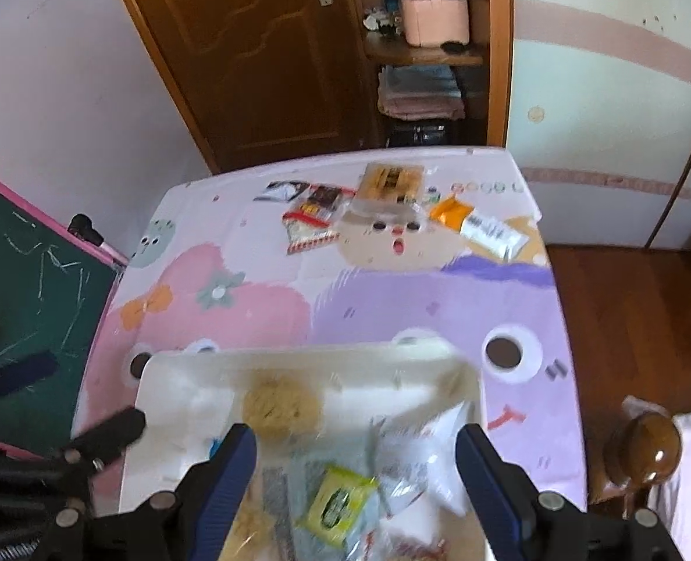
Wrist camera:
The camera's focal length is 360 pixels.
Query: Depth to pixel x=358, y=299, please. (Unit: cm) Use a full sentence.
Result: Looking through the camera, pixel x=358, y=299 is about 40.9 cm away.
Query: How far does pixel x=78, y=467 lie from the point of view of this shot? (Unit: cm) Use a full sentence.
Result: The range from the camera to pixel x=78, y=467 is 8.6 cm.
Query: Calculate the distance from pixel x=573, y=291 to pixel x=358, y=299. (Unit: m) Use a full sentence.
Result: distance from pixel x=573, y=291 to pixel x=358, y=299 is roughly 1.039 m
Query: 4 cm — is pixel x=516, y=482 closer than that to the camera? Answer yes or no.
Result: no
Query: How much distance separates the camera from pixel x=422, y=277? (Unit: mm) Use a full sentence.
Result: The z-distance from the camera to pixel x=422, y=277 is 410 mm.
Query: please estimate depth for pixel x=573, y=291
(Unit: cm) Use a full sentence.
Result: Relative to the camera, pixel x=573, y=291 sits at a depth of 108.0 cm.
